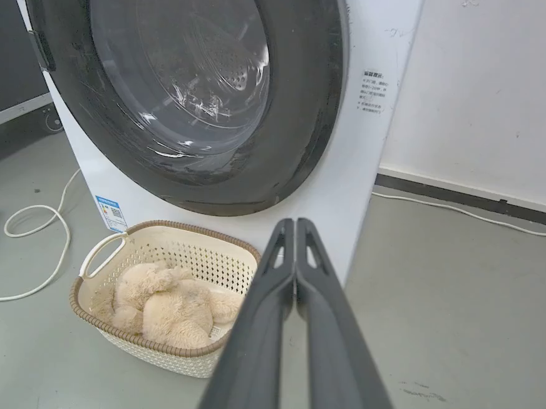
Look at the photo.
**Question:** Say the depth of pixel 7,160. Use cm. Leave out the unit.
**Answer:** 112.4

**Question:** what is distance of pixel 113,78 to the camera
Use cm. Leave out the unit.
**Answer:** 50.9

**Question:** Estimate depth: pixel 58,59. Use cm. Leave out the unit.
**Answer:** 48.4

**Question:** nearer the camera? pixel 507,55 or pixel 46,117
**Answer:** pixel 507,55

